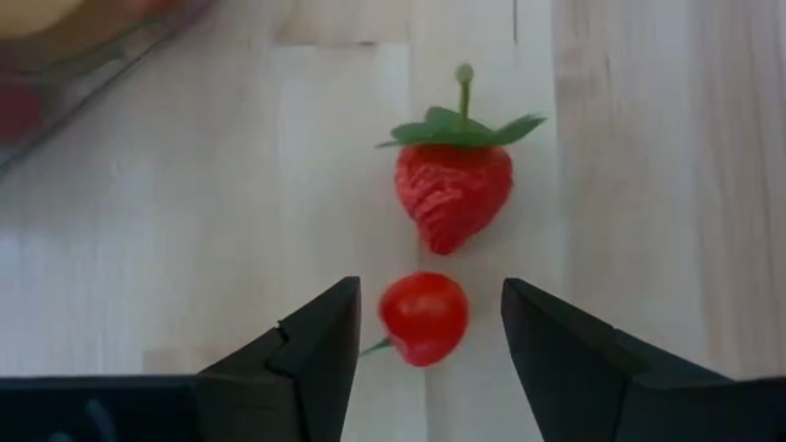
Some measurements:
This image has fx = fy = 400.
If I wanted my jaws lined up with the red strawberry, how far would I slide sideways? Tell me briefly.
I'd say 0.4 centimeters to the right.
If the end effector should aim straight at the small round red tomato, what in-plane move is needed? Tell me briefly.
Shift 0.2 centimeters to the left and 0.6 centimeters down.
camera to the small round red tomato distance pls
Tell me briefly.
The depth is 10.9 centimeters.
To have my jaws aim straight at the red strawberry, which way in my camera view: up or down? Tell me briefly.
Up, in the image.
